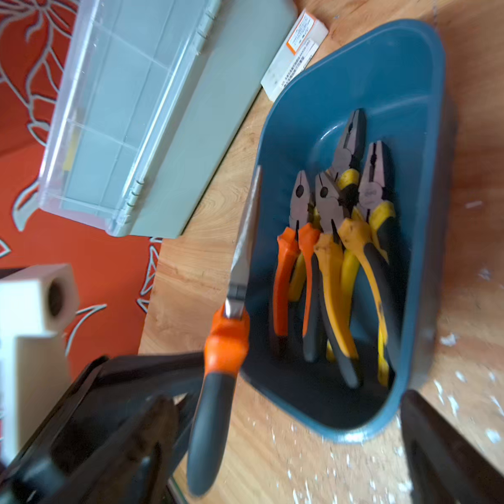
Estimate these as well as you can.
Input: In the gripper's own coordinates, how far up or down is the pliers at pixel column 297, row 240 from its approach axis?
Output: Down by 0.9 in
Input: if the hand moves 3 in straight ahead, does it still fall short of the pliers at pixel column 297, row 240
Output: Yep
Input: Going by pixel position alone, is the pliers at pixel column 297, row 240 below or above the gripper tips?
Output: Above
